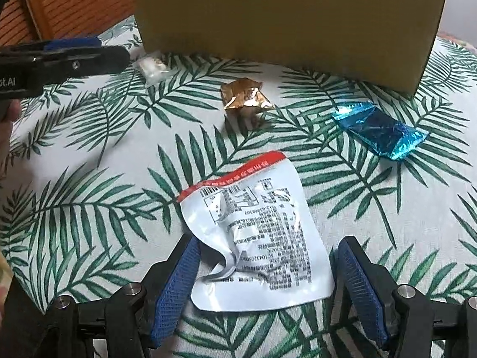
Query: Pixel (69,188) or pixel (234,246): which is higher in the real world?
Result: Pixel (234,246)
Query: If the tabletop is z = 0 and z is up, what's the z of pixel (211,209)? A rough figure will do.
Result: Roughly 0.02 m
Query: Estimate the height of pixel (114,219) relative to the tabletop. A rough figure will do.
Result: Roughly 0.00 m
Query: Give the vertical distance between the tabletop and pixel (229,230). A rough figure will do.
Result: Roughly 0.02 m
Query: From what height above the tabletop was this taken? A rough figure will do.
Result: Roughly 0.12 m
